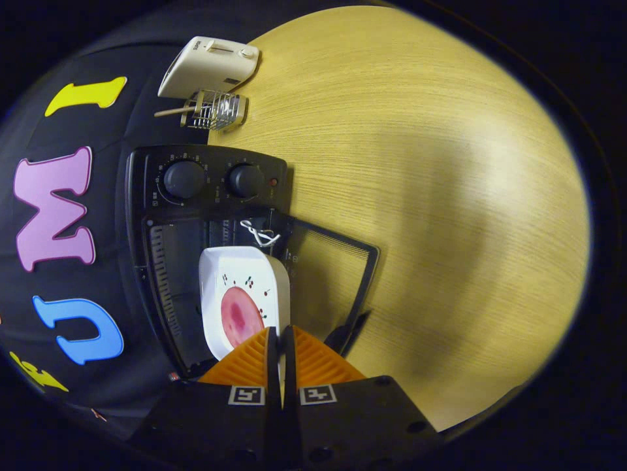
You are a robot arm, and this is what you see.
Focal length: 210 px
From the viewpoint of this photo, the light wooden table located at (420,196) is 18 centimetres away.
Of the two, the spot at (341,333) and the spot at (416,135), the farther is the spot at (341,333).
Of the spot at (272,241) and the spot at (442,150), the shallower in depth is the spot at (442,150).
The black toaster oven located at (185,216) and the light wooden table located at (420,196) are 21 centimetres apart.
The photo places the spot at (248,95) at a depth of 30 centimetres.
The 3D distance between the spot at (341,333) and the spot at (416,135) comes to 26 centimetres.
